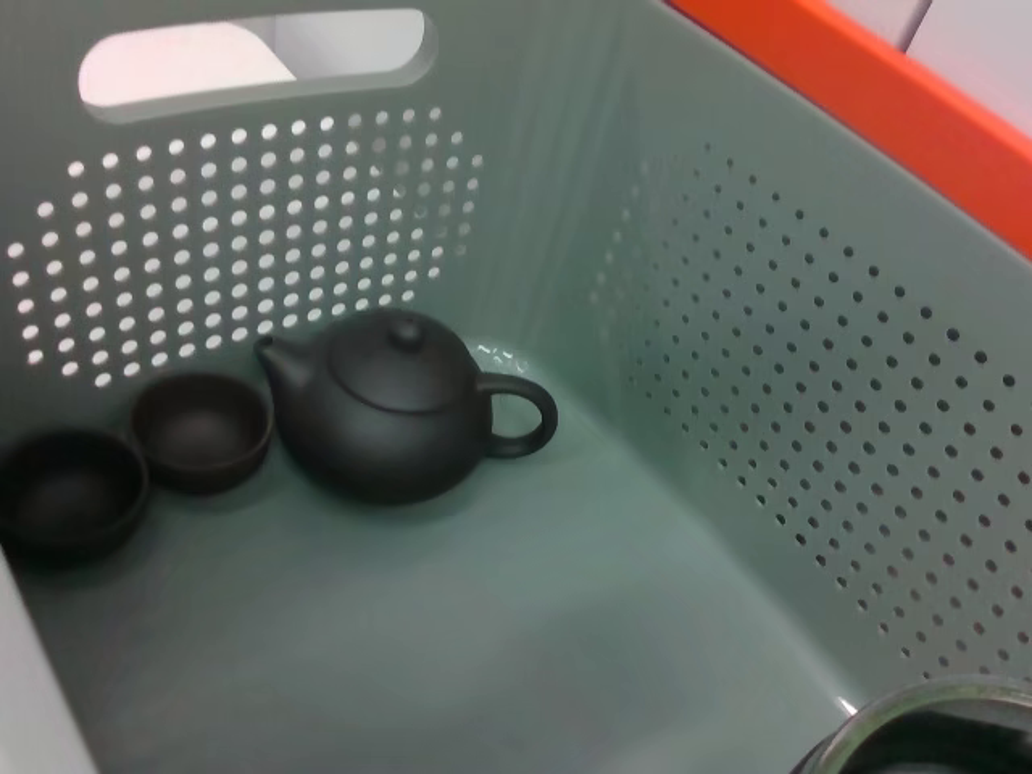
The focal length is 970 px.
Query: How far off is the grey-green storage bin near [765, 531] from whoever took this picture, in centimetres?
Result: 37 centimetres.
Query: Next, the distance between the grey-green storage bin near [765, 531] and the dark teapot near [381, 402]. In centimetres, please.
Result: 15 centimetres.
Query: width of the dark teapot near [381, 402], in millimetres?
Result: 88 millimetres.
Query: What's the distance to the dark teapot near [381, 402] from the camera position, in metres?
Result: 0.34 metres.
